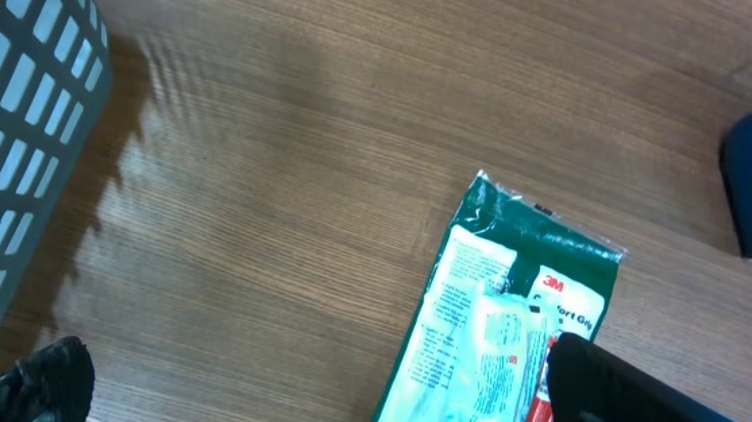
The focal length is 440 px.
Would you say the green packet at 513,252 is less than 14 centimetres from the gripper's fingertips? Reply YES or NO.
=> NO.
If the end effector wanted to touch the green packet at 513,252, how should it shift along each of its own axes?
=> 14.3 centimetres right, 10.2 centimetres down and 20.5 centimetres forward.
